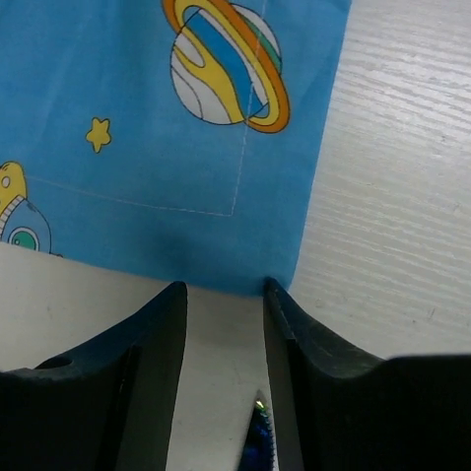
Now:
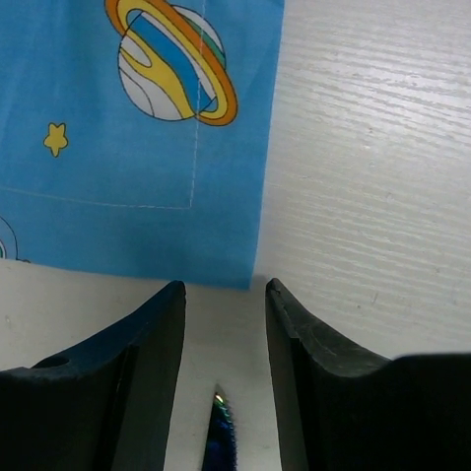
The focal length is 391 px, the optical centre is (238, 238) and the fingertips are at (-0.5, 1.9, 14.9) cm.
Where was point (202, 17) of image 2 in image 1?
[261, 18]
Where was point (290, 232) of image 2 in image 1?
[347, 240]
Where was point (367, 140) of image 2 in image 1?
[438, 148]
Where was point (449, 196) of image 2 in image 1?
out of view
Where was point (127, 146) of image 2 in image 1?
[172, 147]
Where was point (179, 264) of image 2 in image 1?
[217, 271]
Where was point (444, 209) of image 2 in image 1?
out of view
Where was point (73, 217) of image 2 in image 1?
[110, 215]
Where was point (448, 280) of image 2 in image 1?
out of view
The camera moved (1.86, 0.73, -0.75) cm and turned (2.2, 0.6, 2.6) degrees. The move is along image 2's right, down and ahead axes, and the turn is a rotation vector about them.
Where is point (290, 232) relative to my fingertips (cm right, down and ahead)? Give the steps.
In image 1: (347, 240)
Lens distortion: small
With the camera's turn undone = (347, 240) rotated by (-2.2, -0.6, -2.6) degrees = (343, 250)
Parallax in x = 343 - 290 = 53 px
Pixels from centre = 343 - 238 = 105 px
Depth = (focal length * move right - pixels from centre * move ahead) / parallax = (391 * 1.86 - 105 * (-0.75)) / 53 = (727.26 - (-78.75)) / 53 = 806.01 / 53 = 15.2 cm
Right of the camera = (x - centre x) * depth / focal length = (290 - 238) * 15.2 / 391 = 2.0 cm
Down from the camera = (y - centre y) * depth / focal length = (232 - 238) * 15.2 / 391 = -0.2 cm
Offset = (right, down, depth) - fingertips = (2.0, -0.2, 15.2) - (-0.5, 1.9, 14.9) = (2.5, -2.1, 0.3) cm
Is that point where the fingertips would close? no
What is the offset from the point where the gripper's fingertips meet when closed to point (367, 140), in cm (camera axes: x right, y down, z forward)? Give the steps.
In image 1: (438, 148)
Lens distortion: small
With the camera's turn undone = (438, 148) rotated by (-2.2, -0.6, -2.6) degrees = (427, 155)
Parallax in x = 427 - 367 = 60 px
Pixels from centre = 427 - 238 = 189 px
Depth = (focal length * move right - pixels from centre * move ahead) / parallax = (391 * 1.86 - 189 * (-0.75)) / 60 = (727.26 - (-141.75)) / 60 = 869.01 / 60 = 14.5 cm
Right of the camera = (x - centre x) * depth / focal length = (367 - 238) * 14.5 / 391 = 4.8 cm
Down from the camera = (y - centre y) * depth / focal length = (140 - 238) * 14.5 / 391 = -3.6 cm
Offset = (right, down, depth) - fingertips = (4.8, -3.6, 14.5) - (-0.5, 1.9, 14.9) = (5.3, -5.5, -0.4) cm
Is that point where the fingertips would close? no
